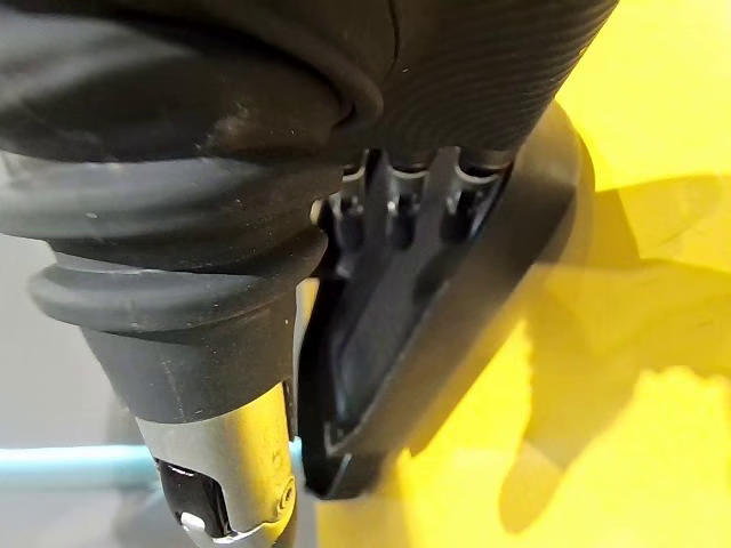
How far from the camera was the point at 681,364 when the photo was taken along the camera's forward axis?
101 mm

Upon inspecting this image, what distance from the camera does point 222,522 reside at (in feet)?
0.272

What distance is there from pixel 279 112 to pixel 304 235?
23 mm

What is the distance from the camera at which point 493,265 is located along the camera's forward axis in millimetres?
118

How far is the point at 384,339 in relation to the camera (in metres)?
0.155

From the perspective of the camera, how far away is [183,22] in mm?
37

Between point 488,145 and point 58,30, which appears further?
point 488,145

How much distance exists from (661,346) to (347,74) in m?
0.120

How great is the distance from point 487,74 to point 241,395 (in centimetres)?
7.7

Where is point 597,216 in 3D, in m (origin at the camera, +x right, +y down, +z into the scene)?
(0.085, -0.025, 0.122)

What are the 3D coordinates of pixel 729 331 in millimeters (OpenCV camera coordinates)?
(103, 12, 93)

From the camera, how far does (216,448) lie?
0.241 ft

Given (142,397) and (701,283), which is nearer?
(142,397)

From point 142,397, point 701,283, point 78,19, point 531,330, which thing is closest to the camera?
point 78,19

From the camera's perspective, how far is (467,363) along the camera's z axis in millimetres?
157

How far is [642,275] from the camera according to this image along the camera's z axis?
0.111 meters

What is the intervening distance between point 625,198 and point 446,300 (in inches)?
2.68

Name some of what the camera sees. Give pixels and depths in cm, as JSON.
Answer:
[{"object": "housing", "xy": [456, 332], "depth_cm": 13.3}]
